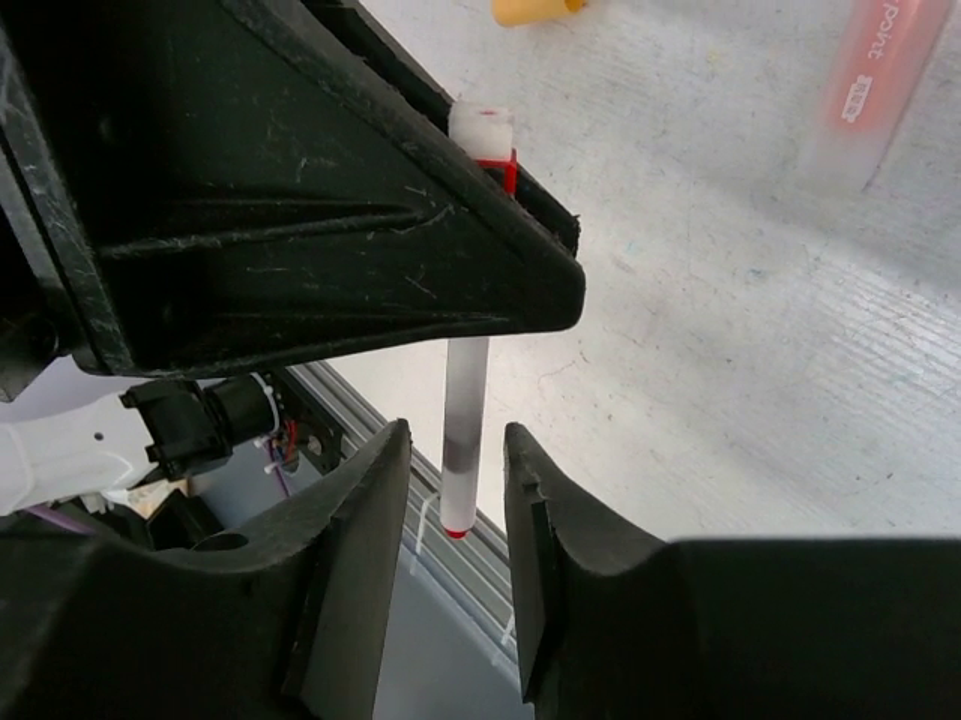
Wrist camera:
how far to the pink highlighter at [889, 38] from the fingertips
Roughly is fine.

About 0.17 meters

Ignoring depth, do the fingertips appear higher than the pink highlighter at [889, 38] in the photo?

No

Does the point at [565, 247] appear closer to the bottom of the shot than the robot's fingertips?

No

